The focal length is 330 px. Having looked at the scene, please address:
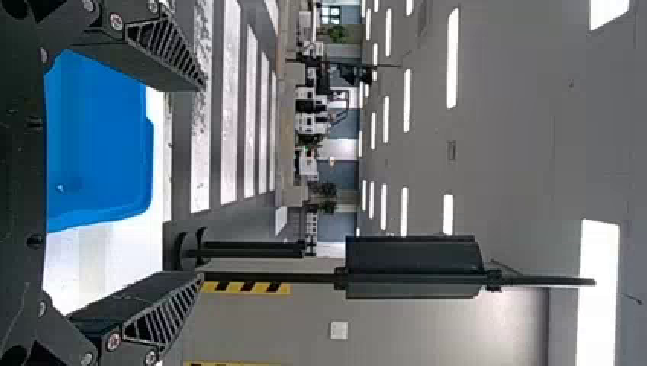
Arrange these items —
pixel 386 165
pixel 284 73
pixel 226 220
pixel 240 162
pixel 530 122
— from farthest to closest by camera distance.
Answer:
1. pixel 386 165
2. pixel 284 73
3. pixel 240 162
4. pixel 226 220
5. pixel 530 122

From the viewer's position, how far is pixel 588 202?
80.48 inches

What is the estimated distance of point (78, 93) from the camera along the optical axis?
388mm

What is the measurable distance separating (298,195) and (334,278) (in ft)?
18.86

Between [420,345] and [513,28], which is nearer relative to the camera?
[420,345]

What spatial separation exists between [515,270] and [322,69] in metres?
6.78

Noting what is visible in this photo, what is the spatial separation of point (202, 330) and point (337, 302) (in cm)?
100.2

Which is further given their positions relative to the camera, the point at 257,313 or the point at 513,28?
the point at 513,28

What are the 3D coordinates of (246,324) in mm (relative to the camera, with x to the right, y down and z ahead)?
(-561, 1033, 2373)

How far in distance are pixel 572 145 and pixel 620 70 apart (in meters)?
0.52

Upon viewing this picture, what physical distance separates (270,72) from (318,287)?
172.26 inches

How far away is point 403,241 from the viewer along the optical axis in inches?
69.73

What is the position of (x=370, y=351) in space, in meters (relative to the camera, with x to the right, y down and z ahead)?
(0.329, 1.227, 2.362)

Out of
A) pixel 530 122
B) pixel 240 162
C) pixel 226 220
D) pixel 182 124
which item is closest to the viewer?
pixel 182 124

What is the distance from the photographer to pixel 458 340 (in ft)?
7.76

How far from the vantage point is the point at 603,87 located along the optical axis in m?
1.94

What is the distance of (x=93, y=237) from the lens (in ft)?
1.40

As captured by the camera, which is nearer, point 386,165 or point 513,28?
point 513,28

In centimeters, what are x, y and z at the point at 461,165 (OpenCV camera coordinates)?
(163.8, -18.8, 392.9)

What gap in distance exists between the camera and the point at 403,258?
5.675 feet

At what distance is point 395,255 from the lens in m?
1.74

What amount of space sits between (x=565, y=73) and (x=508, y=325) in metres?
1.82

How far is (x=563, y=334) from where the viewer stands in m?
2.23
